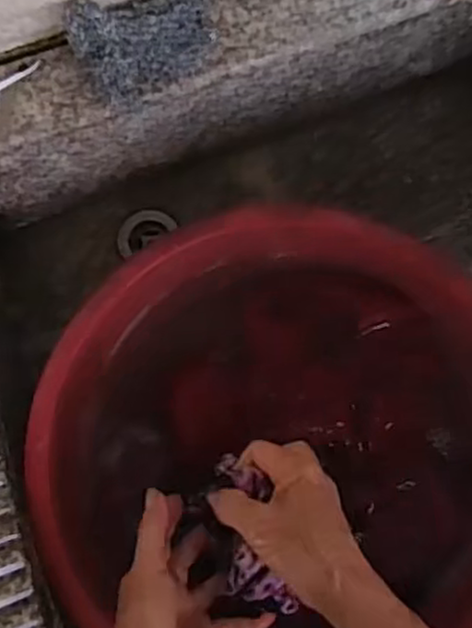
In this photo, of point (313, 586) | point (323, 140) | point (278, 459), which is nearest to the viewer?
point (313, 586)

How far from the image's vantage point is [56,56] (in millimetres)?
520

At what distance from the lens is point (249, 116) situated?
0.68m

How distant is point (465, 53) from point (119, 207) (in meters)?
0.36

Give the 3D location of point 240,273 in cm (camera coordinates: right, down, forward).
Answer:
(0.4, -3.3, 59.2)

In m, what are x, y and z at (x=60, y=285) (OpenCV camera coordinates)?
(-0.166, -0.026, 0.706)

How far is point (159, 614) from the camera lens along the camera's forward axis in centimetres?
44.4

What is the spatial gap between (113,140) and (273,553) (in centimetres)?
38.7

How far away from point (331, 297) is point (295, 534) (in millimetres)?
236

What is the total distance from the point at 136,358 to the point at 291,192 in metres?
0.24

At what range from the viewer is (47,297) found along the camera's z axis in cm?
70.3

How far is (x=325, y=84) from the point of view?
0.67m

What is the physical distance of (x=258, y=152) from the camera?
0.72m

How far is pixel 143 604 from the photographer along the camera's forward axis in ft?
1.46

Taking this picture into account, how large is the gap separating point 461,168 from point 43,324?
0.42 meters

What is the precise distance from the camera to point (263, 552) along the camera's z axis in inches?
16.21

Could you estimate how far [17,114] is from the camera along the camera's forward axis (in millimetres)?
512

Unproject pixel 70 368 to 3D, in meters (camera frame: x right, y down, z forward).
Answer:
(-0.126, 0.042, 0.562)

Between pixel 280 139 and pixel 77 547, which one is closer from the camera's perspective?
pixel 77 547

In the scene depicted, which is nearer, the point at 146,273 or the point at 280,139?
the point at 146,273

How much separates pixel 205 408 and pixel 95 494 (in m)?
0.11

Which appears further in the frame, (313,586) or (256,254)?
(256,254)

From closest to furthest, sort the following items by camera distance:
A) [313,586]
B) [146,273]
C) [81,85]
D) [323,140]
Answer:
[313,586] < [81,85] < [146,273] < [323,140]
